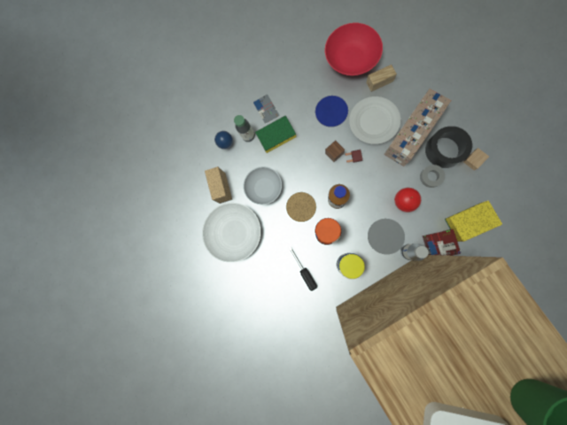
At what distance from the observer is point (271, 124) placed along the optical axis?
923mm

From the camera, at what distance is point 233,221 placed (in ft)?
3.023

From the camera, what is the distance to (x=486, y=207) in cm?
80.9

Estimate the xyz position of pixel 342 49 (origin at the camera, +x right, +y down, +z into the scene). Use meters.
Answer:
(0.188, -0.520, 0.953)

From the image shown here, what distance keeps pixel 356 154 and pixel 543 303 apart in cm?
63.9

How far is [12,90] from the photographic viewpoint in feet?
3.553

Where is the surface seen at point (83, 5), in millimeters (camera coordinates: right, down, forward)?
(-731, -757, 1096)

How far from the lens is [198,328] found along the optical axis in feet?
2.938

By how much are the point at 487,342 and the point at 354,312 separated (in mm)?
265

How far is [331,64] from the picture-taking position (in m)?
0.925

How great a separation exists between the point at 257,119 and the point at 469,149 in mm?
623

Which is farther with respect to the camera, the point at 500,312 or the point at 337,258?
the point at 337,258

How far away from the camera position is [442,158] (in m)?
0.831

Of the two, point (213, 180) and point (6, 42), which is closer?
point (213, 180)

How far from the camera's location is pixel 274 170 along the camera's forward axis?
0.891 meters

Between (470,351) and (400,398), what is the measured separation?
0.131 m

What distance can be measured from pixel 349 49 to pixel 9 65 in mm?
1225

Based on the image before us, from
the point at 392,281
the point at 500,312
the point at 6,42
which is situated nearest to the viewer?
the point at 500,312

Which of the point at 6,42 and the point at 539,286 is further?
the point at 6,42

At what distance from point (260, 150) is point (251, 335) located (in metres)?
0.558

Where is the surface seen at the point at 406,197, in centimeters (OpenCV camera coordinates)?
(33.3, -4.0, 81.3)

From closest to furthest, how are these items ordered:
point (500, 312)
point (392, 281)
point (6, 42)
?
point (500, 312) → point (392, 281) → point (6, 42)

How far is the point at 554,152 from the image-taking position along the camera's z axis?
0.845 meters
